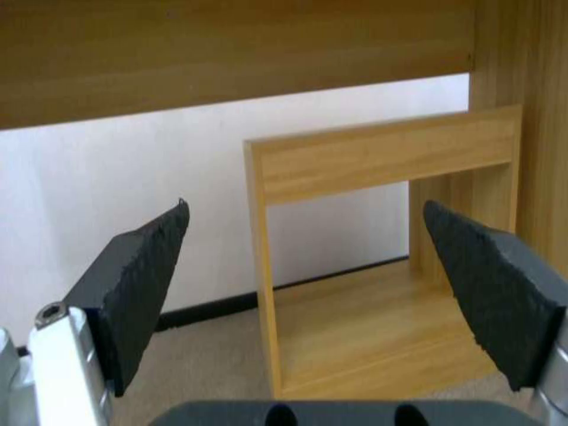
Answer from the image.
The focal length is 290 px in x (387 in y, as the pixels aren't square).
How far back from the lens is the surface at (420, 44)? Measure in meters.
0.690 m.
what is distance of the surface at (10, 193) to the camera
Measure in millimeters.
874 mm.
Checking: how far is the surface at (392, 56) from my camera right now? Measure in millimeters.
685 mm.
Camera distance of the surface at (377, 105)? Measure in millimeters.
1002 mm.
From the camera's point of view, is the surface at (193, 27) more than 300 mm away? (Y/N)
Y.
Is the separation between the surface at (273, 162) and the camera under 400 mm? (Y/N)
N.
